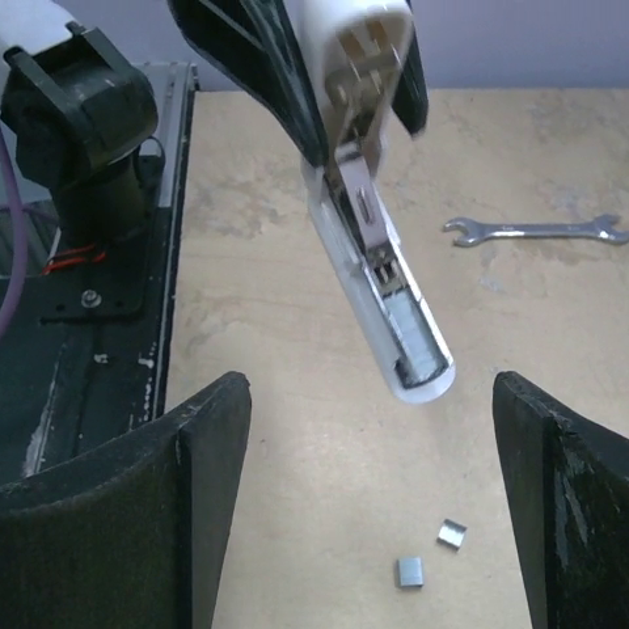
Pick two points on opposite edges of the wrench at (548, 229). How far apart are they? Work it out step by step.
True size: about 14.2 cm
Edges: (461, 231), (613, 229)
Size in the image = sqrt((613 - 461)^2 + (231 - 229)^2) = 152 px
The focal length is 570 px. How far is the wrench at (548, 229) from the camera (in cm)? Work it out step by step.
Depth = focal length * true size / size in the image = 570 * 14.2 / 152 = 53.2 cm
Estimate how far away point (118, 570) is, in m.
0.074
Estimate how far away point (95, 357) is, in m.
0.387
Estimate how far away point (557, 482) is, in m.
0.098
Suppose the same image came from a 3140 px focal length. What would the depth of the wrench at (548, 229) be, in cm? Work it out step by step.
Depth = focal length * true size / size in the image = 3140 * 14.2 / 152 = 293.3 cm
